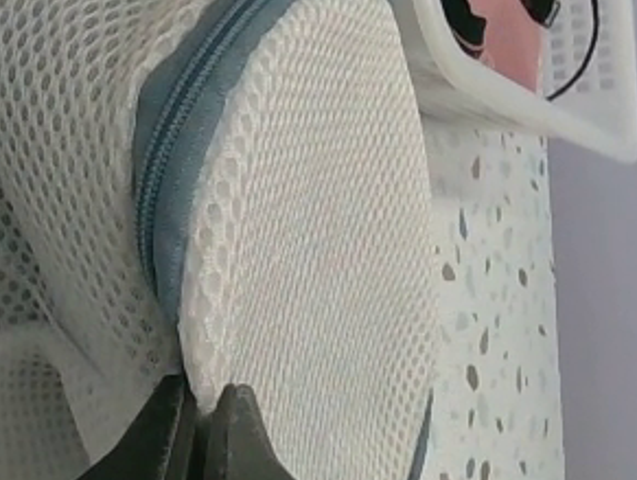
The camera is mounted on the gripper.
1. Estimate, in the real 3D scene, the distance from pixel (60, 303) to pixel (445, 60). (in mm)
170
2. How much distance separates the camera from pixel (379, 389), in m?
0.214
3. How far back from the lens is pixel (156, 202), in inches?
5.2
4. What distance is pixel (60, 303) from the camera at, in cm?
15.5
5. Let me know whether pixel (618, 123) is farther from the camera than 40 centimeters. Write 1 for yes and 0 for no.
1
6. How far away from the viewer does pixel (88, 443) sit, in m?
0.158
